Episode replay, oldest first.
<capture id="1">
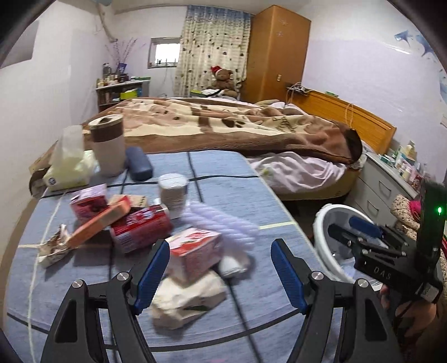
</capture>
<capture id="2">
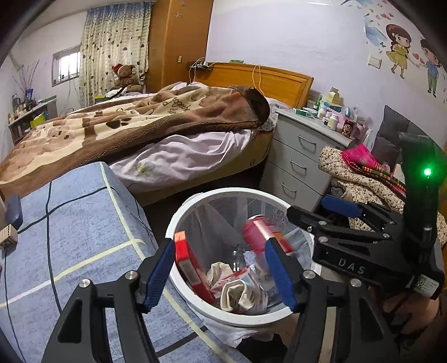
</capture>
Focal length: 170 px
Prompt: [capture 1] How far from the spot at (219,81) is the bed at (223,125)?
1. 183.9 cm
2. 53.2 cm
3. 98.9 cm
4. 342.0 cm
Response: 1

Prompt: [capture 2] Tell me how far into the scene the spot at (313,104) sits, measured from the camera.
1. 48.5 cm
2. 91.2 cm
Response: 2

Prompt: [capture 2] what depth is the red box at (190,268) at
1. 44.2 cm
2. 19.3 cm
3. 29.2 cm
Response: 2

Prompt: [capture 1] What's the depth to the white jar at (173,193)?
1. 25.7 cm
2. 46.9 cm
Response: 1

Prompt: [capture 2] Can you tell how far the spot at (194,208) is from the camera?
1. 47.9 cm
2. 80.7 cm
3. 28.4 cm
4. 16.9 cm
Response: 3

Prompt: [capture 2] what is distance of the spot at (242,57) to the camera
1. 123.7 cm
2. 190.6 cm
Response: 1

